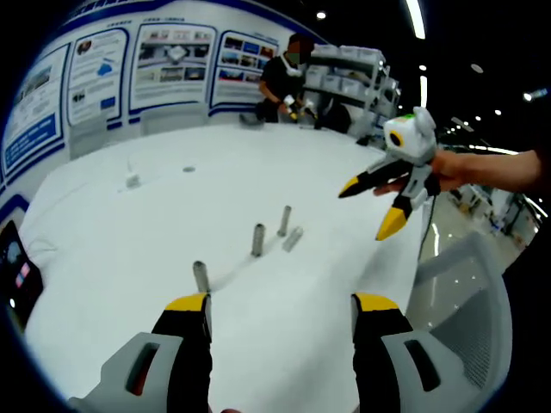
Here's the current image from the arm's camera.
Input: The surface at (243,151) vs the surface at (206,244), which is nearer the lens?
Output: surface at (206,244)
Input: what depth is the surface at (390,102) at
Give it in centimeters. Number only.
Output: 237.5
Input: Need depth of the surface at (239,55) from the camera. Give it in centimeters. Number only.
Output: 166.9
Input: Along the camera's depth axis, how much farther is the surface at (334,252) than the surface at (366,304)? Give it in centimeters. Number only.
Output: 22.1
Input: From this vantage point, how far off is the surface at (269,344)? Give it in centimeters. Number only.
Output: 16.6
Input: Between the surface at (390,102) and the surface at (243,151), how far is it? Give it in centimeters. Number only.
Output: 321.2
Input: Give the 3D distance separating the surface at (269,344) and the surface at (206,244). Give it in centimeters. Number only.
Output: 17.7
